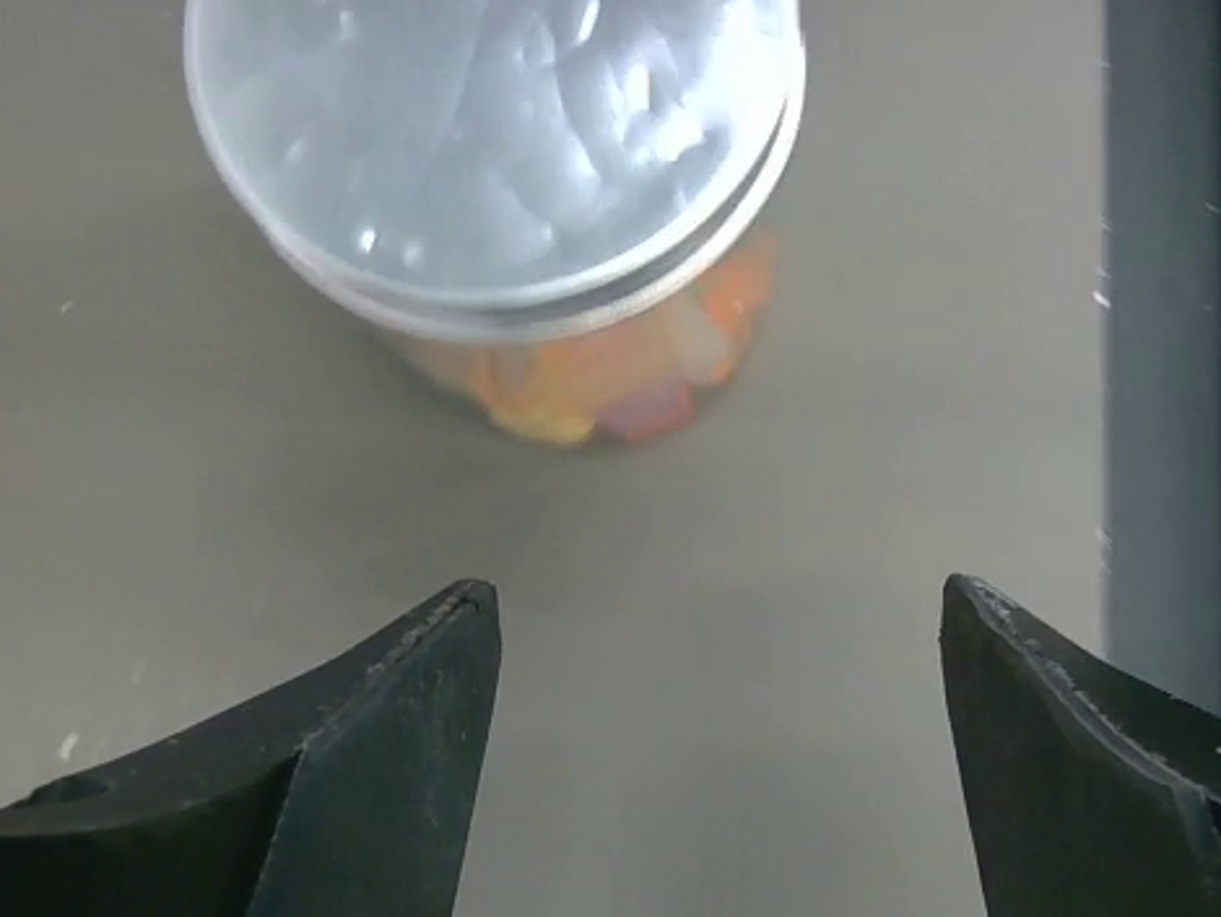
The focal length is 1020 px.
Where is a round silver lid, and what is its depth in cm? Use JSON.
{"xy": [484, 71], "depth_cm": 13.3}
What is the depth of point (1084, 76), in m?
0.241
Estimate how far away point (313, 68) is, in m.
0.134
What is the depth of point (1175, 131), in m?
0.244
